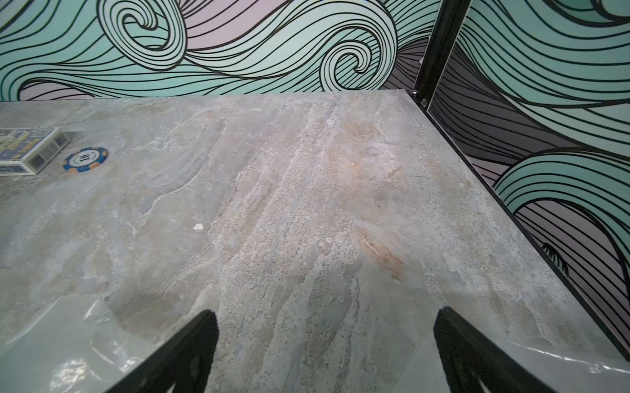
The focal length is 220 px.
For the poker chip, what's the left/right correction for the gripper? Measure in cm. Answer in a sentence. -> The left/right gap between the gripper fingers and the poker chip measures 26.5 centimeters to the left.
In image space from the wrist cam, does the gripper go up or down toward the poker chip? Answer in a sentence. -> From the wrist cam's viewpoint, getting the tool on the poker chip means going up.
How much further along its pointing direction must the tool tip go to reach the level of the poker chip? Measure in cm. Answer in a sentence. -> The axial distance from the jaws to the poker chip is 17.3 centimeters.
